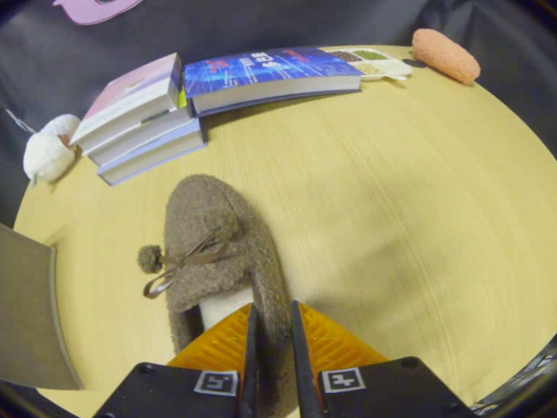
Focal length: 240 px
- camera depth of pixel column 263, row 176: 26.6 centimetres
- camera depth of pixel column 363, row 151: 26.5 centimetres
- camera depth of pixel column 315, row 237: 22.1 centimetres
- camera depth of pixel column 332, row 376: 6.2 centimetres
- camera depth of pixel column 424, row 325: 16.1 centimetres
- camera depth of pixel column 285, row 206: 24.2 centimetres
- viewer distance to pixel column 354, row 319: 17.7 centimetres
